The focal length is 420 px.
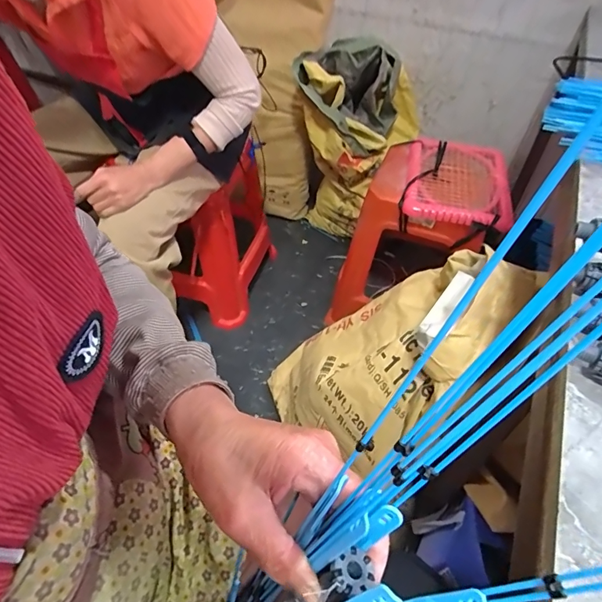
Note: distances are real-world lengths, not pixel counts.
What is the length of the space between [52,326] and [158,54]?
65.9 centimetres

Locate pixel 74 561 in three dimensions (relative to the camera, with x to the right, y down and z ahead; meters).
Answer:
(-0.139, 0.160, 0.260)

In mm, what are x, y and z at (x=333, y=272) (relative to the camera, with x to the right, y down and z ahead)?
(117, -103, 1543)

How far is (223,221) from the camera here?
1.124m

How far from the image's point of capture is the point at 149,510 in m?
0.351

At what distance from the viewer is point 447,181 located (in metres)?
1.066

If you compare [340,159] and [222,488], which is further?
[340,159]

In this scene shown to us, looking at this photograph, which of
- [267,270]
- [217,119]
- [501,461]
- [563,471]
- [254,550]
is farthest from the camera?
[267,270]

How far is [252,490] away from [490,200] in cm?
98.1

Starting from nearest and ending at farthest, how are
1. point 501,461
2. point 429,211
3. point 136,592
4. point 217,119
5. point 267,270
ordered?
point 136,592 < point 501,461 < point 217,119 < point 429,211 < point 267,270

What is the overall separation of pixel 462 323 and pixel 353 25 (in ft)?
4.007

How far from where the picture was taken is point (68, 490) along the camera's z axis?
27.7 cm

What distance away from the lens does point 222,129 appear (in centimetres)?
79.8

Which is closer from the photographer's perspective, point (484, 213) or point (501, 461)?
point (501, 461)

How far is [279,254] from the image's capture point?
1.639 m

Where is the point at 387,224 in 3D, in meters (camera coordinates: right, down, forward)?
(0.218, -0.193, 1.068)

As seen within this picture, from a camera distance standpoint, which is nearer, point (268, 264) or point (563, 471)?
point (563, 471)

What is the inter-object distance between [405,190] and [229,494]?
933 mm

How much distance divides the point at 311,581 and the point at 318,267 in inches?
53.72

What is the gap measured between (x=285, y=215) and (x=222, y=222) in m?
0.654

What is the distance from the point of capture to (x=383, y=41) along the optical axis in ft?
4.346

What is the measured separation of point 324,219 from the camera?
66.86 inches

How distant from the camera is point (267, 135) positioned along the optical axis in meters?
1.546
